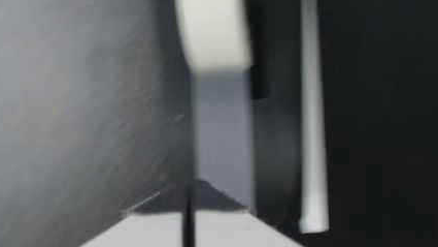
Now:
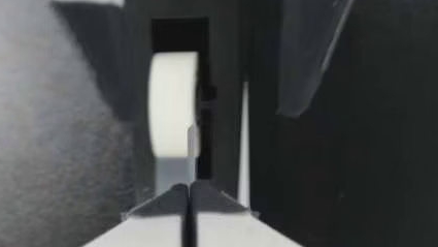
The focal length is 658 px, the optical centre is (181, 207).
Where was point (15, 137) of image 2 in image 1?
[27, 73]
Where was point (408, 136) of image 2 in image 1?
out of view
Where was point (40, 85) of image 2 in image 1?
[53, 4]
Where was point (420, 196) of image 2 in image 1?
out of view
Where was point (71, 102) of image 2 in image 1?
[90, 23]
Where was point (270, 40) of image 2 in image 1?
out of view
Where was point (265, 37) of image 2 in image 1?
out of view
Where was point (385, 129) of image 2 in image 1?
out of view
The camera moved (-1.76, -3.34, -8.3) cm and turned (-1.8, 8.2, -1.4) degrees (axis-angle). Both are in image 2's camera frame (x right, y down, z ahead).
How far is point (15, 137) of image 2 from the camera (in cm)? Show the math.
In image 1: (27, 73)
Lens distortion: small
Without the rotation = (27, 73) rotated by (1.8, -8.2, 1.4) degrees = (-74, 40)
Parallax in y = 40 - 137 = -97 px
Pixels from centre = 40 - 207 = -167 px
Depth = (focal length · move down - pixels from centre · move ahead) / parallax = (658 · (-3.34) - (-167) · (-8.3)) / (-97) = (-2197.72 - 1386.1) / (-97) = -3583.82 / (-97) = 36.9 cm
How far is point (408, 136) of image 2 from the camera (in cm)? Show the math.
In image 1: out of view, so can't triangulate
Depth ≈ 34.5 cm
